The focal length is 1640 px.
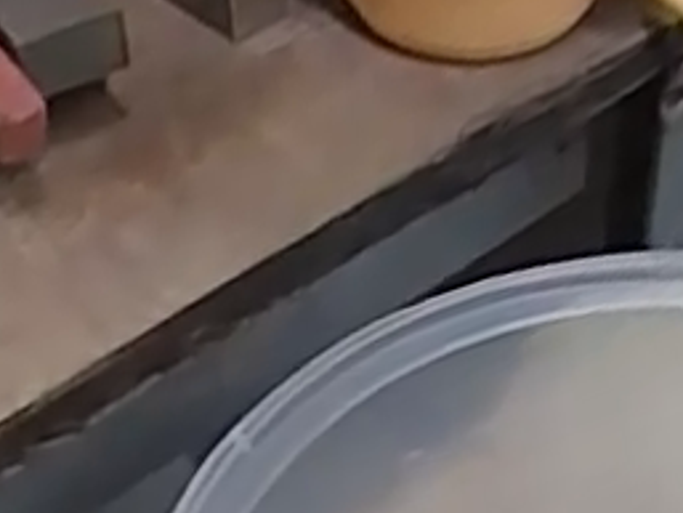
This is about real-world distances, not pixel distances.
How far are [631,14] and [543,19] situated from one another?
0.073 ft

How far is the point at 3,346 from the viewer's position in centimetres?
30.5

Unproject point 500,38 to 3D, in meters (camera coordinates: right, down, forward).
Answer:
(0.034, -0.047, 0.357)

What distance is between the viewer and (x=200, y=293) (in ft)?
1.017

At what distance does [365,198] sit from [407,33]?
4.7cm

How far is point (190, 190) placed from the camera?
0.333m

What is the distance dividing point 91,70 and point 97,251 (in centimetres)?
4.0

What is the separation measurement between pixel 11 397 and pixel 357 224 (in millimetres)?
81

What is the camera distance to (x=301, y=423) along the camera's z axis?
23.0 centimetres

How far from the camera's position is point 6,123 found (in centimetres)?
31.2

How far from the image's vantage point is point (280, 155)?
0.335m

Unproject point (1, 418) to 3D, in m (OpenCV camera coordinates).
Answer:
(-0.061, 0.029, 0.291)

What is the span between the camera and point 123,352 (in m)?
0.304

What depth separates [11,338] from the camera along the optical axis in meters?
0.306

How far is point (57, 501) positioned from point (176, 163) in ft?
0.244

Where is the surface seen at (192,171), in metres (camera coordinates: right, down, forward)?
(-0.031, -0.018, 0.337)

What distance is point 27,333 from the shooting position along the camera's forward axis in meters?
0.307
